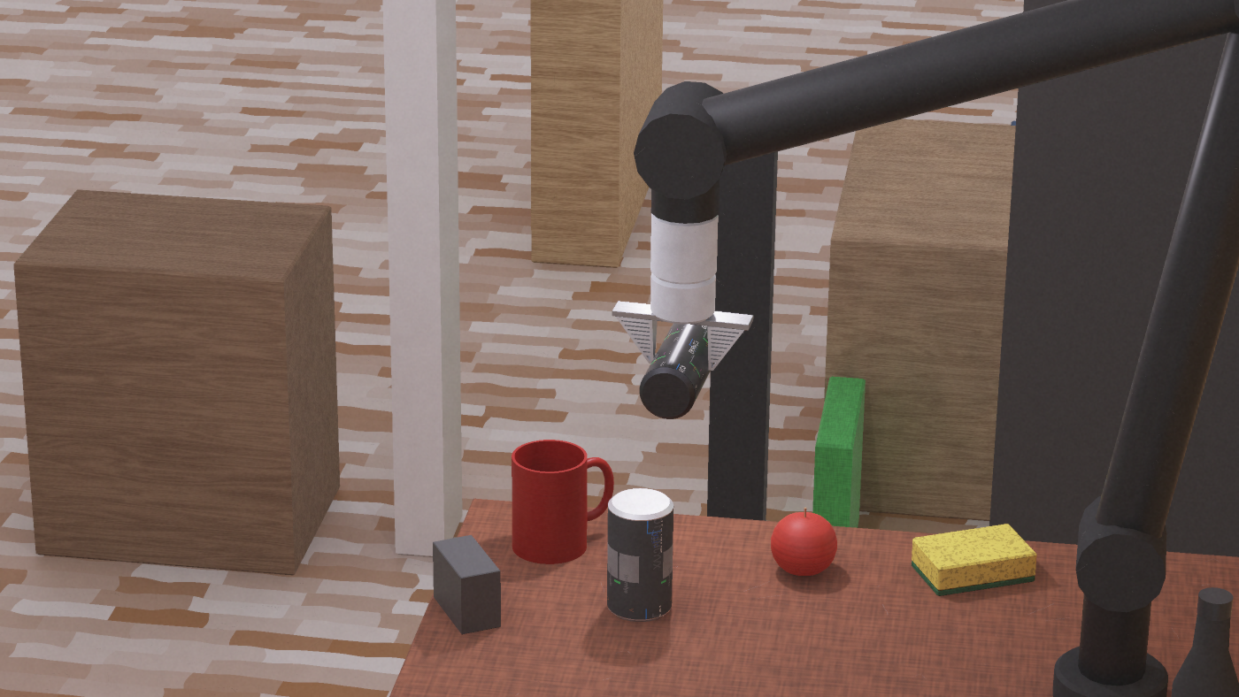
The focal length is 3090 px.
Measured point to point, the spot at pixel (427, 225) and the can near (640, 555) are 1.4 m apart.
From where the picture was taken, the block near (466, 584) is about 3.1 m away.
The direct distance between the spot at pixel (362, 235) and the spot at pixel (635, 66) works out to 0.6 m.
